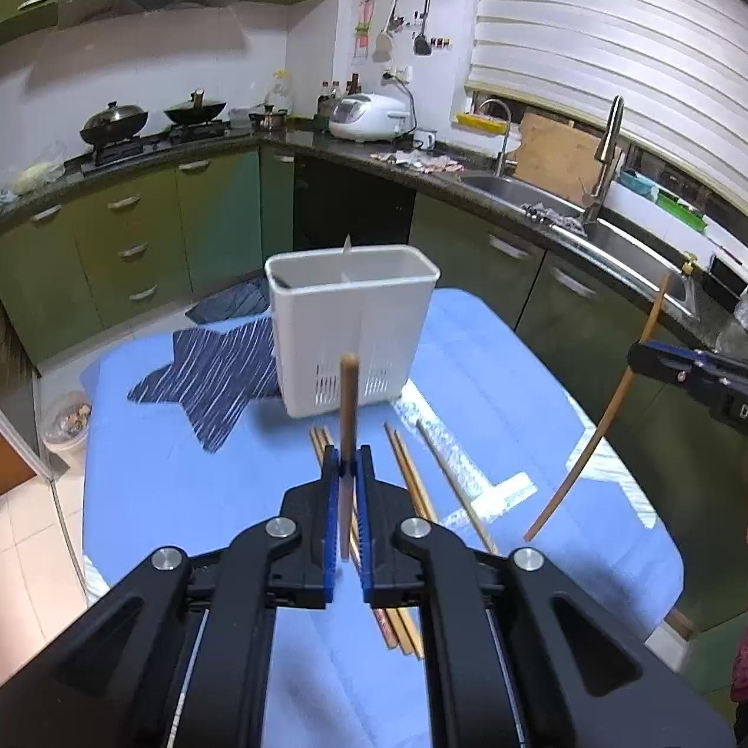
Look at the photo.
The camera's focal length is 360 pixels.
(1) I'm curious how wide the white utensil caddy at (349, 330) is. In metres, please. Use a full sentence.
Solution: The real-world width of the white utensil caddy at (349, 330) is close to 0.138 m.
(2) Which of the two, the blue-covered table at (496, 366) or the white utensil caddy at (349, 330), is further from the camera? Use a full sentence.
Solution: As for the blue-covered table at (496, 366) and the white utensil caddy at (349, 330), the farther away is the blue-covered table.
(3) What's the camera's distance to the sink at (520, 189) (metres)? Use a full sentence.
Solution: The sink at (520, 189) appears at a camera distance of 0.977 m.
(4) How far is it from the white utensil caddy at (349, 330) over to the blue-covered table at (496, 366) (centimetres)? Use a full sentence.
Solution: The blue-covered table at (496, 366) lies at a distance from the white utensil caddy at (349, 330) of about 25.3 cm.
